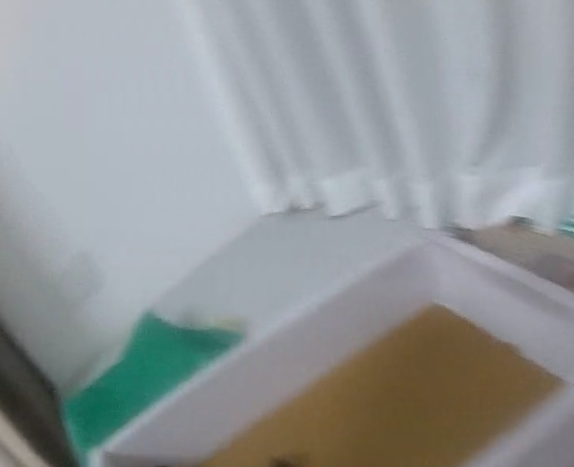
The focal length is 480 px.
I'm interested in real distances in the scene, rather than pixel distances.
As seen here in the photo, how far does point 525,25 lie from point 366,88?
0.987 feet

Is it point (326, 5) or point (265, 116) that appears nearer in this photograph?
point (326, 5)

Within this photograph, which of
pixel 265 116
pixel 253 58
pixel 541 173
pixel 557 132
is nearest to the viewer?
pixel 557 132

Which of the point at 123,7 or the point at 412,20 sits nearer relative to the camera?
the point at 412,20

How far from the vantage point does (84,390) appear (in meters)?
0.754

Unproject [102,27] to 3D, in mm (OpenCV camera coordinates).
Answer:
(-418, -466, 918)

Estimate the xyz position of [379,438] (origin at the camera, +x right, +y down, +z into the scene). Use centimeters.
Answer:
(8.7, 19.8, 42.4)

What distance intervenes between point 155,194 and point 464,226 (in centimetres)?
66.3

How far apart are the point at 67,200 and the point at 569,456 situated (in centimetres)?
97.0

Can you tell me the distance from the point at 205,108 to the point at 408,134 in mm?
538

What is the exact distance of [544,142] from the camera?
553 mm

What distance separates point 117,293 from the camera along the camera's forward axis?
100.3 cm

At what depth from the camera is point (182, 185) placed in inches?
42.13

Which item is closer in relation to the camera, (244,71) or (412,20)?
(412,20)

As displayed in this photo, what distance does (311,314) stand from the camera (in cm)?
51.7

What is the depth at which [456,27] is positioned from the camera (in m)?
0.584

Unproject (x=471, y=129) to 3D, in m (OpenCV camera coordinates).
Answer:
(0.244, -0.154, 0.620)

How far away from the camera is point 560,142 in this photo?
0.533 m

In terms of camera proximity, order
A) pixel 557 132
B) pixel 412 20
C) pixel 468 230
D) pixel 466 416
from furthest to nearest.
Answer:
pixel 468 230
pixel 412 20
pixel 557 132
pixel 466 416

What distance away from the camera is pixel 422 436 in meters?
0.402

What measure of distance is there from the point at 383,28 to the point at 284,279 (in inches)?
17.75

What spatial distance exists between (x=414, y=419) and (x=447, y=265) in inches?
7.18

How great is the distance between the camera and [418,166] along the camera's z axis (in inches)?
28.82
